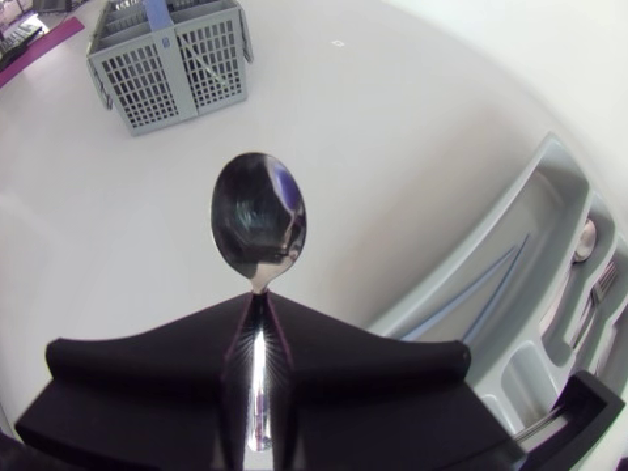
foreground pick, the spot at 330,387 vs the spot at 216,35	the spot at 330,387
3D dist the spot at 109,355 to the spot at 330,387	39 millimetres
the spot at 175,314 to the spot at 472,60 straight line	592 millimetres
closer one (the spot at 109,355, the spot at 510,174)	the spot at 109,355
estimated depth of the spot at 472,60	420 millimetres
